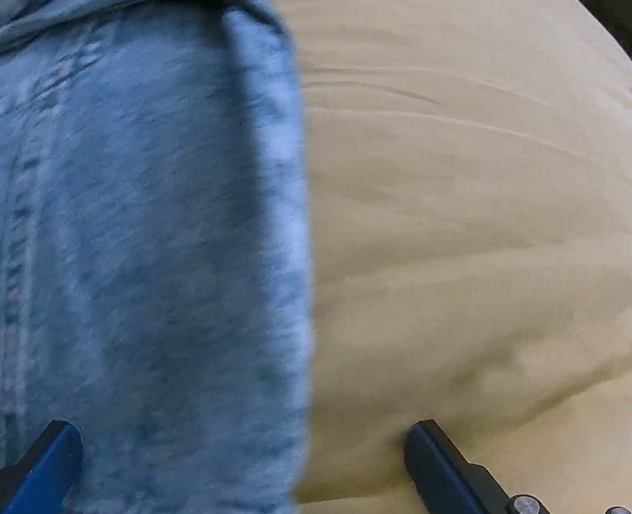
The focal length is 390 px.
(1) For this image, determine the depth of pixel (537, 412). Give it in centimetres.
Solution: 10
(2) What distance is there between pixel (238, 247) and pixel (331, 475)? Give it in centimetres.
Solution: 7
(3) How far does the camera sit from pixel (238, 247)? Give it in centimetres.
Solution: 10
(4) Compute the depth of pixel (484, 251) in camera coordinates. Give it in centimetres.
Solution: 12
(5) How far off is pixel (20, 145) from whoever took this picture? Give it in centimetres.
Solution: 12
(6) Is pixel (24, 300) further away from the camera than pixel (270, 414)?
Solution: Yes.
